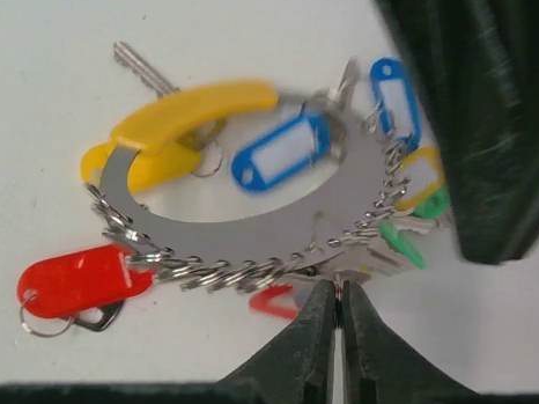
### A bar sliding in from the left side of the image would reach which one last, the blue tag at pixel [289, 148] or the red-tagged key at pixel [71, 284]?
the blue tag

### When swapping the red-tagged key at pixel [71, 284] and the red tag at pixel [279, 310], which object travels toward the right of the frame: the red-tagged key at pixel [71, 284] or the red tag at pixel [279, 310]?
the red-tagged key

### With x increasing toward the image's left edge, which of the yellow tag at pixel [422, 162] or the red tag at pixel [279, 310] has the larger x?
the red tag

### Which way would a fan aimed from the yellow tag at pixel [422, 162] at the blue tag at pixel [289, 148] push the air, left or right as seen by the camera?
left

